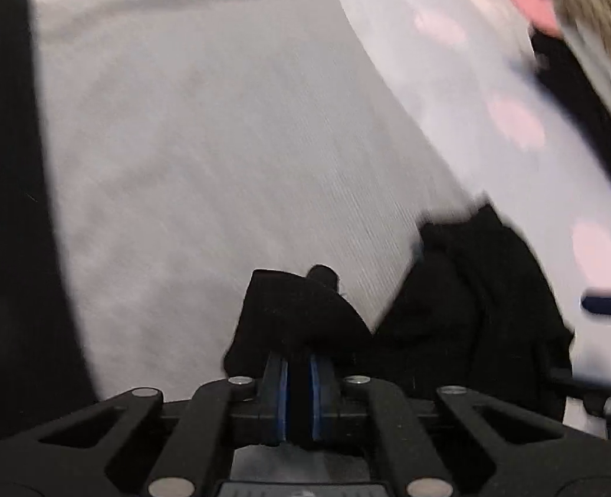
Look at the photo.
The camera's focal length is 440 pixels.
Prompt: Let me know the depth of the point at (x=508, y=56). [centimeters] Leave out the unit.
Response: 46.8

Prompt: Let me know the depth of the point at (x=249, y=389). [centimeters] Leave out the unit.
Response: 10.9

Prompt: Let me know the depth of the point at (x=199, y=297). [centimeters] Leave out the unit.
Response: 22.5

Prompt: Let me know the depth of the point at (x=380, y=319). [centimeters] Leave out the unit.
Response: 24.4

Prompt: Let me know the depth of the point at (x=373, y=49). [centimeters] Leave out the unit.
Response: 38.7

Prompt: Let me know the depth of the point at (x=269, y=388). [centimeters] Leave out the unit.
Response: 11.4

